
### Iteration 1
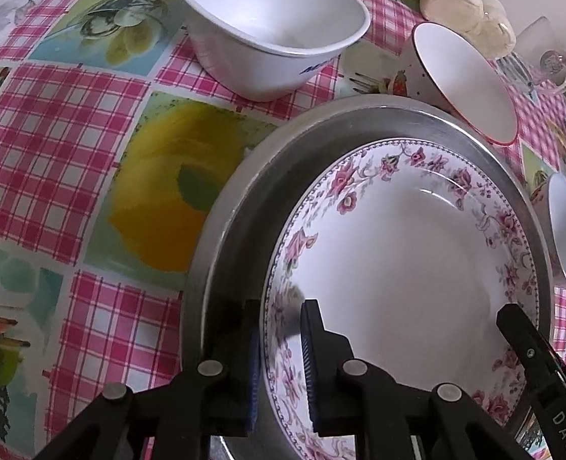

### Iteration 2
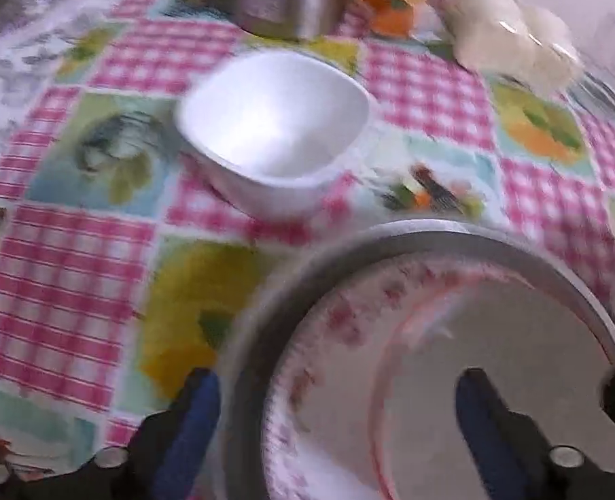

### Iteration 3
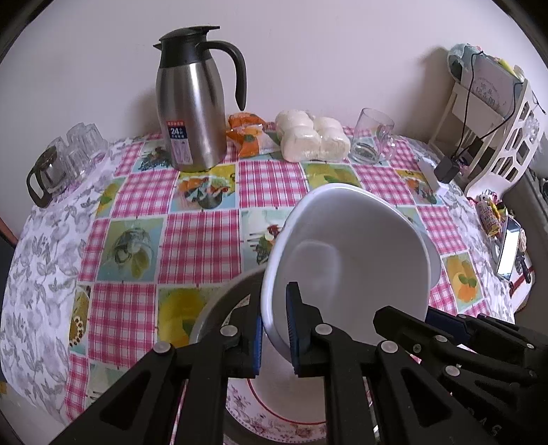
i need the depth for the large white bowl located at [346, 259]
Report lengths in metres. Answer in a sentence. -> From the lens, the large white bowl located at [346, 259] is about 0.165 meters away.
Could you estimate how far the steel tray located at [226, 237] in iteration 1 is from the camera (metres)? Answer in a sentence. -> In camera coordinates, the steel tray located at [226, 237] in iteration 1 has a depth of 0.107 meters.
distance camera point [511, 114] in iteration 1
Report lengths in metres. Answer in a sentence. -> Point [511, 114] in iteration 1 lies at roughly 0.191 meters from the camera.
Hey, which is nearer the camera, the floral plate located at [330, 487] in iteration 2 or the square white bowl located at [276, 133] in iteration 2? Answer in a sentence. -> Out of the floral plate located at [330, 487] in iteration 2 and the square white bowl located at [276, 133] in iteration 2, closest to the camera is the floral plate.
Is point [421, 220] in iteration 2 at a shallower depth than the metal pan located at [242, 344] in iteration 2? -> no
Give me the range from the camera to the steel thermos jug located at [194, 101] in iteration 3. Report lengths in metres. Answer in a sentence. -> The camera depth at the steel thermos jug located at [194, 101] in iteration 3 is 0.295 meters.
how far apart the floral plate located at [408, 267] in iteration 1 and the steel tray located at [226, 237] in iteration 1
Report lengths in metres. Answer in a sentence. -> The floral plate located at [408, 267] in iteration 1 and the steel tray located at [226, 237] in iteration 1 sit about 0.103 meters from each other.
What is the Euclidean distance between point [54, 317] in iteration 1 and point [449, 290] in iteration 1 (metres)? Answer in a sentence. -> Measured point to point, point [54, 317] in iteration 1 and point [449, 290] in iteration 1 are 0.222 meters apart.
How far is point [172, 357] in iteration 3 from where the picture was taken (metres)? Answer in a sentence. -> From the lens, point [172, 357] in iteration 3 is about 0.059 meters away.
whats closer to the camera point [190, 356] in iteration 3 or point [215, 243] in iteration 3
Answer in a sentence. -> Out of point [190, 356] in iteration 3 and point [215, 243] in iteration 3, closest to the camera is point [190, 356] in iteration 3.
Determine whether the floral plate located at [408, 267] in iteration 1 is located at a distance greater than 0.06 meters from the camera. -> yes
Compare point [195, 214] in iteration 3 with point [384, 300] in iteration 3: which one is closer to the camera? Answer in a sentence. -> Of point [195, 214] in iteration 3 and point [384, 300] in iteration 3, nearest the camera position is point [384, 300] in iteration 3.
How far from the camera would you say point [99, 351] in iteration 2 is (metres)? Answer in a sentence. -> The distance from the camera to point [99, 351] in iteration 2 comes out to 0.218 meters.
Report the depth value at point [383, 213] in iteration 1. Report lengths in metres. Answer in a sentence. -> Looking through the camera, point [383, 213] in iteration 1 is about 0.156 meters away.
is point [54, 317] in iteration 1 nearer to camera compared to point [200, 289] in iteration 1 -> no
